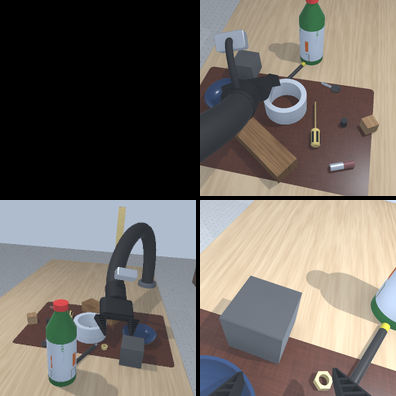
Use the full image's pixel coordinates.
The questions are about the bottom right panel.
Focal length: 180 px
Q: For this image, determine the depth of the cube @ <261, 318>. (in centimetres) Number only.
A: 15.3
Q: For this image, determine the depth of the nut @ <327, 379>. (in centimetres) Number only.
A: 17.9
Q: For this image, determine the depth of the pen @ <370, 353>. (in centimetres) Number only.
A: 19.7
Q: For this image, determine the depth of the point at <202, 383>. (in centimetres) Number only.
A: 15.9
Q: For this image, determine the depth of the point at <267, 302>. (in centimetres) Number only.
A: 16.4
